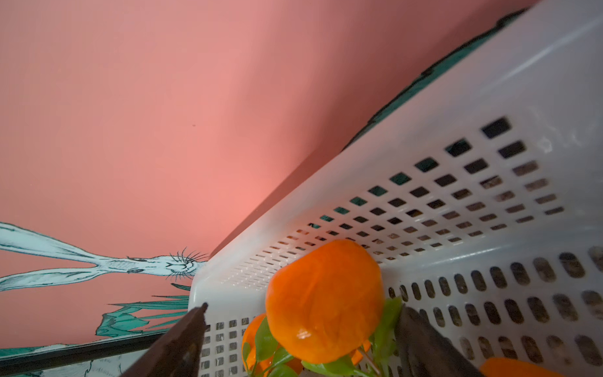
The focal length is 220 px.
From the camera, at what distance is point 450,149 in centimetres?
7.6

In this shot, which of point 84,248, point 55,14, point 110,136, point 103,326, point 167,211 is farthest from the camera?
point 103,326

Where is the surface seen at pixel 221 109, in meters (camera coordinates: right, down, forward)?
(-0.043, -0.039, 0.118)

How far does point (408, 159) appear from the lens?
3.18 inches

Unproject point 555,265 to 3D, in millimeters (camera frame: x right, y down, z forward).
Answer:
(123, 35, 107)

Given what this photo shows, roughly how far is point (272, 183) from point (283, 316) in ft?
0.290

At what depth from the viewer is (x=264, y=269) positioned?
194mm

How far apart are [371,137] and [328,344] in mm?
94

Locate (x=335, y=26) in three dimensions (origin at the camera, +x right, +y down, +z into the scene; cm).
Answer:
(1.4, -6.5, 9.6)

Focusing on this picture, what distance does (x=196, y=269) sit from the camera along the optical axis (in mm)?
290

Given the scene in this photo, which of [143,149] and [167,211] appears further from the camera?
[167,211]

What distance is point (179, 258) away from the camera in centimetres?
25.4

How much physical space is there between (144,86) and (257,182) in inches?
3.48

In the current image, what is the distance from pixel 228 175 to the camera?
0.159 metres

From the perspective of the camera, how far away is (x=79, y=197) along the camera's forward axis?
0.148 meters

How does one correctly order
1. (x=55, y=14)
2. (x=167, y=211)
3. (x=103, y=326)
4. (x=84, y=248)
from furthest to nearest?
(x=103, y=326) > (x=84, y=248) > (x=167, y=211) > (x=55, y=14)

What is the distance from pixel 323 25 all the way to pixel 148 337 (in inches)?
32.18

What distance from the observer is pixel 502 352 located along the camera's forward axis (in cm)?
11.6

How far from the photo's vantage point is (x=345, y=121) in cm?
13.6

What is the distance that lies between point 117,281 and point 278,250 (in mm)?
256

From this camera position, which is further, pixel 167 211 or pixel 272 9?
pixel 167 211

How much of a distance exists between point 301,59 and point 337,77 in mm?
21
